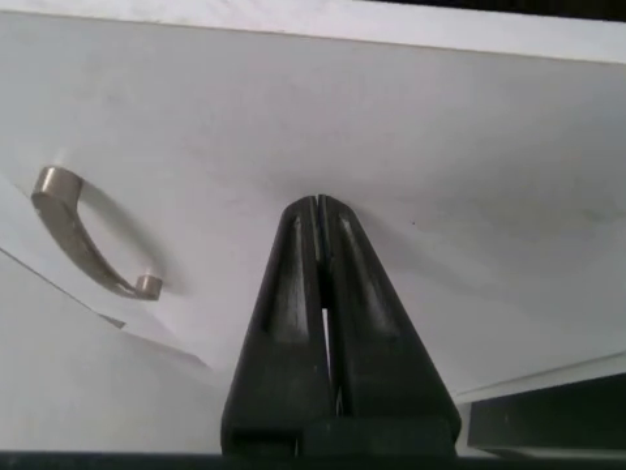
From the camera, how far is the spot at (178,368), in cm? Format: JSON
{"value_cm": 83.7}
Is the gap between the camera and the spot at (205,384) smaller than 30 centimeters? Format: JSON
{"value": false}
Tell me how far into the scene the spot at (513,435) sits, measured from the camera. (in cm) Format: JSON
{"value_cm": 61.5}
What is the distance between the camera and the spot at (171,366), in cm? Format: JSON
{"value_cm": 83.9}
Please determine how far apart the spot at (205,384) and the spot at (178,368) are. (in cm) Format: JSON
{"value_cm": 6.5}
